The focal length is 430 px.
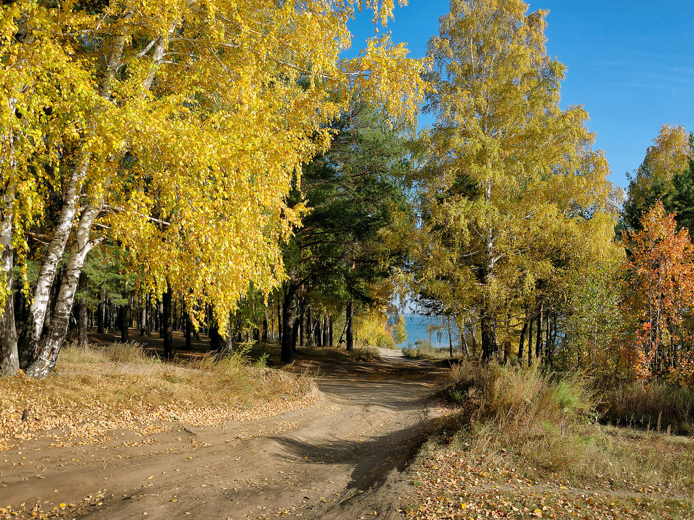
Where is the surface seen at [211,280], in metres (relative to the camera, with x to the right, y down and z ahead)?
(-2.35, 0.35, 7.51)

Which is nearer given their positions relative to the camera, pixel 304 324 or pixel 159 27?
pixel 159 27

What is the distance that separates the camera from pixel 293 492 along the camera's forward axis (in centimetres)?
575

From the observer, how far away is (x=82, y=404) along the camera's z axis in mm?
7668

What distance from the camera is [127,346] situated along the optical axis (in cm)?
1489

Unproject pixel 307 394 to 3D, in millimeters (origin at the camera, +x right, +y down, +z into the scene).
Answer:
(-1190, 4055, 13015)

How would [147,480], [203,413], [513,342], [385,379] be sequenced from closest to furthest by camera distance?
1. [147,480]
2. [203,413]
3. [385,379]
4. [513,342]

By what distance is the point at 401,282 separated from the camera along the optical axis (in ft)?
51.2

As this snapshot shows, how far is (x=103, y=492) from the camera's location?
207 inches

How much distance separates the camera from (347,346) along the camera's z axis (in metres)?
30.8

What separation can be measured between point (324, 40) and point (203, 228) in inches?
189

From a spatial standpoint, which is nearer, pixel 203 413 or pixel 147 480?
pixel 147 480

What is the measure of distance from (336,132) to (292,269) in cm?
1022

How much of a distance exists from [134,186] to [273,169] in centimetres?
305

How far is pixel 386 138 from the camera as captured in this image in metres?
18.9

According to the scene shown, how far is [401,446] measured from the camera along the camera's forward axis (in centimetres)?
816

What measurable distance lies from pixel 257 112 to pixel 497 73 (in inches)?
475

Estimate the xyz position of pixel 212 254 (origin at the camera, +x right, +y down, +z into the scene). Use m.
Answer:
(-2.18, -0.08, 7.02)

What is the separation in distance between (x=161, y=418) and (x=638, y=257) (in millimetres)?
15551

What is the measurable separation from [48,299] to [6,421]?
237cm

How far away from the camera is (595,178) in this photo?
631 inches

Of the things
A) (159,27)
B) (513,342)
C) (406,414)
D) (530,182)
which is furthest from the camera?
(513,342)
